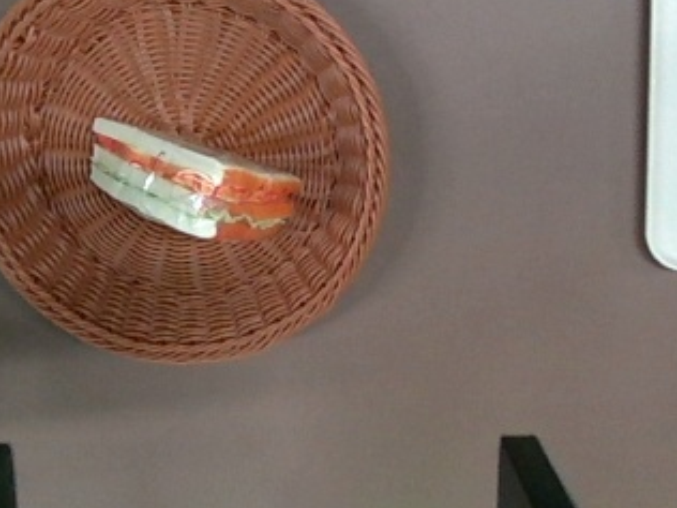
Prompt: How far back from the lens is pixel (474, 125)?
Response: 24.2 in.

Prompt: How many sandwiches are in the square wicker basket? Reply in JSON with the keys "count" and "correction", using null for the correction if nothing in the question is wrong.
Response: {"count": 1, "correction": "The wicker basket is round, not square."}

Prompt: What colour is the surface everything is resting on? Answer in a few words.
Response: Brownish grey

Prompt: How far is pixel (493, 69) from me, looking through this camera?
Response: 23.6 in.

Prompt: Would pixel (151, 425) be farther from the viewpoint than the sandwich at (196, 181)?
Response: Yes.

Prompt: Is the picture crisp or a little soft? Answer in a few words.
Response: A little soft

